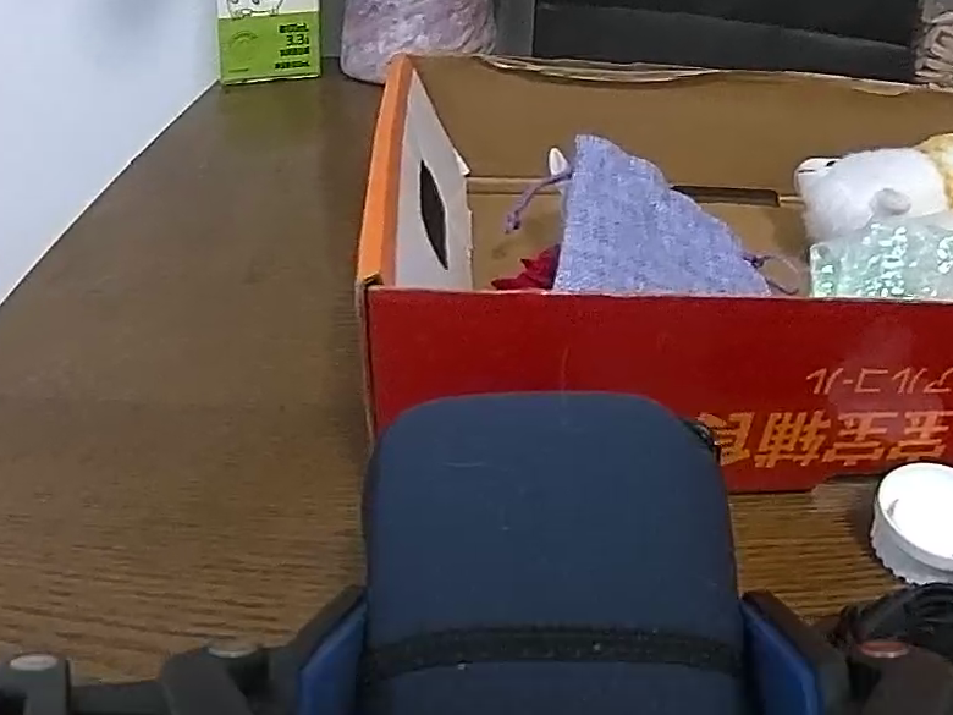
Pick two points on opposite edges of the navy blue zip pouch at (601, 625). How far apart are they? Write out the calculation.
True size ≈ 5.8 cm
Endpoints: (358, 626), (746, 625)
Size in pixels = √((746 − 358)² + (626 − 625)²) = 388 px
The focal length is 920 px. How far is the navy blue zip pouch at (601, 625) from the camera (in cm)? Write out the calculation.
Depth = focal length × true size ÷ size in pixels = 920 × 5.8 ÷ 388 = 13.8 cm
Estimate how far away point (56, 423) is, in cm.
27.7
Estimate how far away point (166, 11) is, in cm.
65.4
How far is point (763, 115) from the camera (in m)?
0.432
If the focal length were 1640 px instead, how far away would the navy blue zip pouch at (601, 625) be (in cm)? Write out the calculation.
Depth = focal length × true size ÷ size in pixels = 1640 × 5.8 ÷ 388 = 24.5 cm
